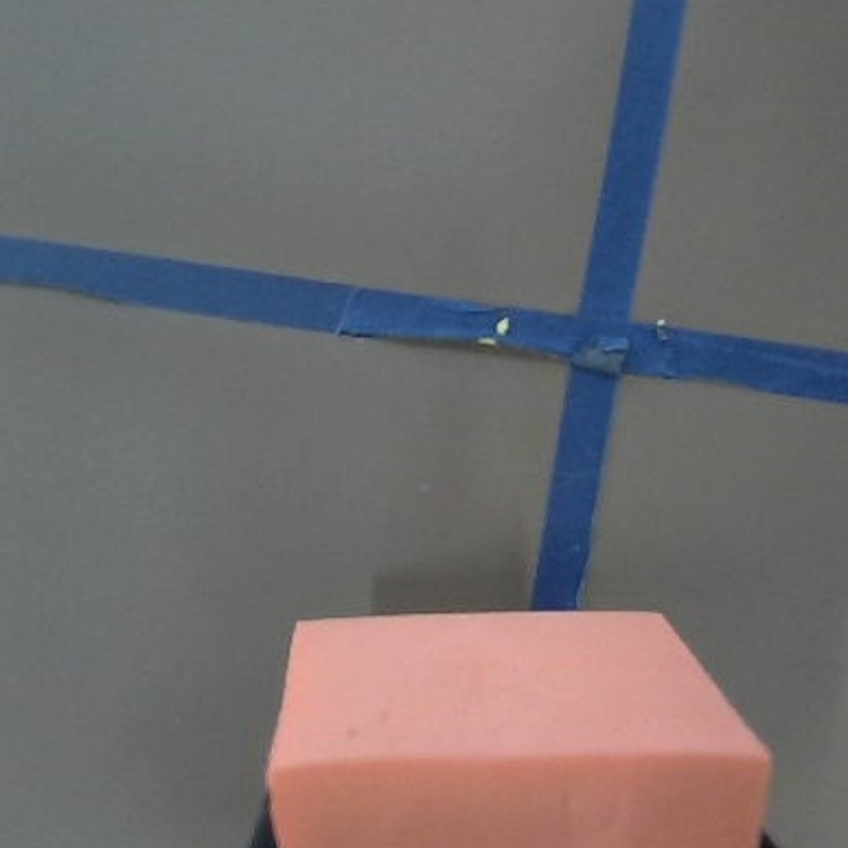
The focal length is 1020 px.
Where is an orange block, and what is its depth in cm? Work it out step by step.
Location: (520, 798)
Edges: (272, 799), (765, 799)
Size in the image = 765 − 272 = 493 px
True size ≈ 5.7 cm
Distance from the camera = focal length × true size / size in the image = 1020 × 5.7 / 493 = 11.8 cm
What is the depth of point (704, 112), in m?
0.196
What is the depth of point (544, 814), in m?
0.115
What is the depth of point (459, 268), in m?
0.198
